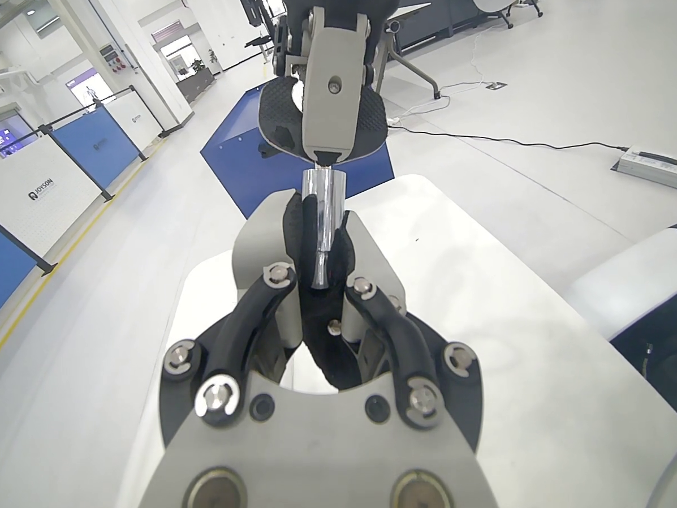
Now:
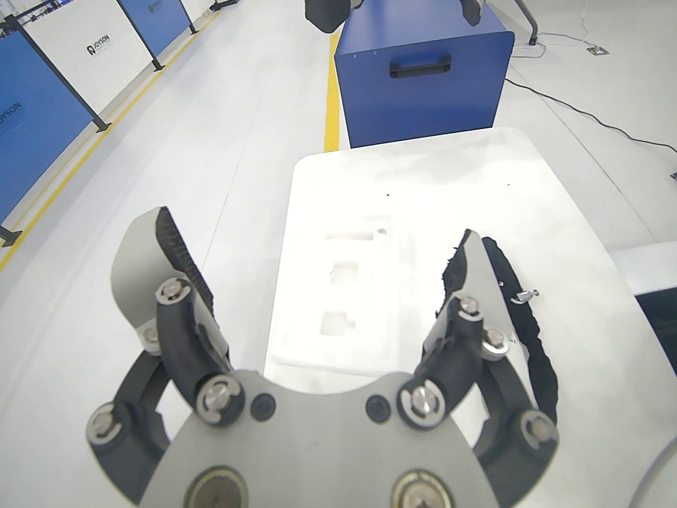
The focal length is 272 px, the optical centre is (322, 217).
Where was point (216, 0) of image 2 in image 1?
[163, 128]
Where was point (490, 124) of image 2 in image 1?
[391, 177]
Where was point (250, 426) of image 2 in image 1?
on the gripper
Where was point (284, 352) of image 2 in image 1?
out of view
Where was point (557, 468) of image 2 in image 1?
out of view
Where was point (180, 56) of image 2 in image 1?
[130, 183]
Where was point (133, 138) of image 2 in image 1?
[76, 274]
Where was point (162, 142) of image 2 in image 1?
[105, 272]
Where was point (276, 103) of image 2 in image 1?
[219, 205]
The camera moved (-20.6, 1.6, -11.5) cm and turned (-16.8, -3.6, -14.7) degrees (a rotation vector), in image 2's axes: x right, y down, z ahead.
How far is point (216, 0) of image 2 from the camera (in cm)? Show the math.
In image 1: (163, 128)
Lens distortion: too large to triangulate
Depth ≈ 510.3 cm
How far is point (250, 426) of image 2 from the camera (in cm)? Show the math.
In image 1: it moves with the camera, so can't triangulate
Depth ≈ 5.5 cm
